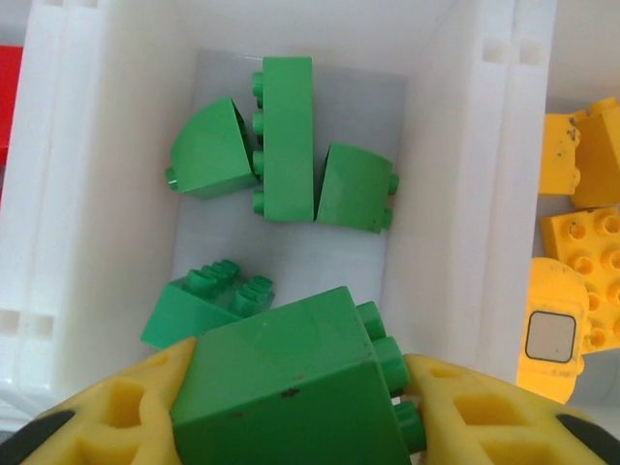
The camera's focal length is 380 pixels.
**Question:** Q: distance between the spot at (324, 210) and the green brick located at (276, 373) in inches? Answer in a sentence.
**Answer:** They're about 3.4 in apart.

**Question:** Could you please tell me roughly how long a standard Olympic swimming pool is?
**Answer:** A standard Olympic swimming pool is 50 metres long.

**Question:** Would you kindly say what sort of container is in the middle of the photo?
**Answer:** A white plastic bin

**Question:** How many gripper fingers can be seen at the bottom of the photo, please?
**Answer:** Two

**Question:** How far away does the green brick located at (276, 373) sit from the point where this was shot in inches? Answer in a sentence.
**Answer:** I'd estimate 2.7 in.

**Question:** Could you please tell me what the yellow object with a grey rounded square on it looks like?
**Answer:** A rounded yellow toy piece

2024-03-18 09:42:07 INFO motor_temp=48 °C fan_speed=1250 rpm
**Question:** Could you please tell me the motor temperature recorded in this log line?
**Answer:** 48 °C

